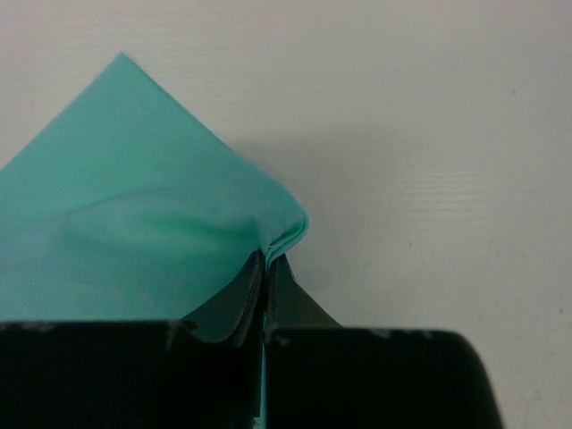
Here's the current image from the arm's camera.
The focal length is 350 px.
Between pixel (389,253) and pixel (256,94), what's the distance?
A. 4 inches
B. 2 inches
A
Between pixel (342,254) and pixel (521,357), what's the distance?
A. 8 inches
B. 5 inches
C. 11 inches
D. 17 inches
B
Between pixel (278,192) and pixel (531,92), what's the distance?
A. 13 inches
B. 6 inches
B
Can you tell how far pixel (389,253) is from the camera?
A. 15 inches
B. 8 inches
B
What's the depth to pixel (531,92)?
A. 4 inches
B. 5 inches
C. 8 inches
C
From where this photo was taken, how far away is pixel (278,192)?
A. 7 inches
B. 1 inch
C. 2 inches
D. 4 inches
A
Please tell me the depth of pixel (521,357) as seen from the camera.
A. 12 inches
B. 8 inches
B
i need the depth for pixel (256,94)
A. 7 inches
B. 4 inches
A
